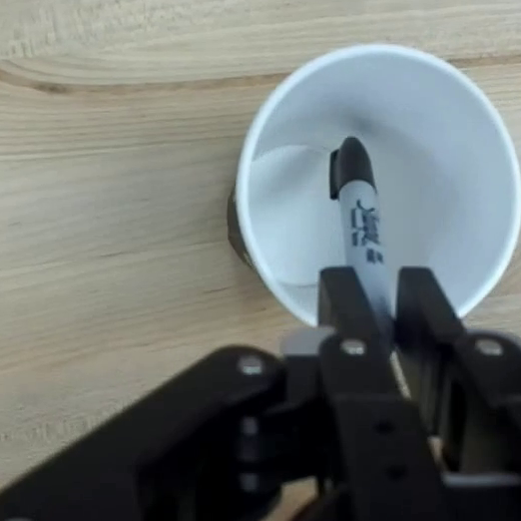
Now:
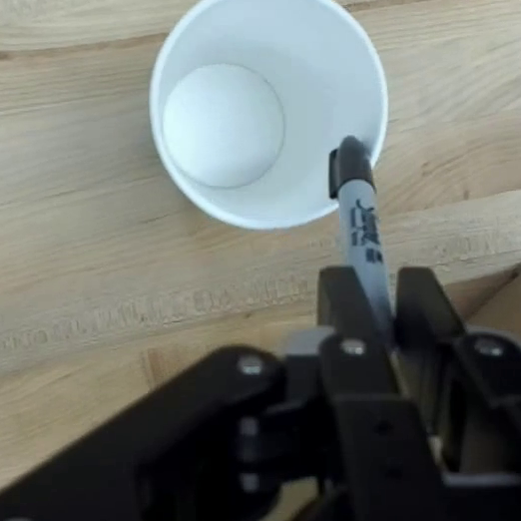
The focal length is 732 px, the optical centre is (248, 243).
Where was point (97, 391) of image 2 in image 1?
hidden
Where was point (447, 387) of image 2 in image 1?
on the gripper
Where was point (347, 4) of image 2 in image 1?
[450, 61]
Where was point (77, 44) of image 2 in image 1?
[147, 82]
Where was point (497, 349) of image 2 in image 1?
on the gripper
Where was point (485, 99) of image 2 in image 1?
out of view
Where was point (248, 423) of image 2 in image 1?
on the gripper
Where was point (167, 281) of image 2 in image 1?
hidden
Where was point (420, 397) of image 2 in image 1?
on the gripper
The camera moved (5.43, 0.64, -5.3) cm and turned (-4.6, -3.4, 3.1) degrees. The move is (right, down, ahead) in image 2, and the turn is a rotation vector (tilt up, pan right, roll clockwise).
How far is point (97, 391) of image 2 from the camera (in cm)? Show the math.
Match in image 1: hidden, so can't triangulate
Depth by eye ≈ 36.5 cm
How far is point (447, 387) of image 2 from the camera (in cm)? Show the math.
Match in image 1: it moves with the camera, so can't triangulate
Depth by eye ≈ 13.4 cm
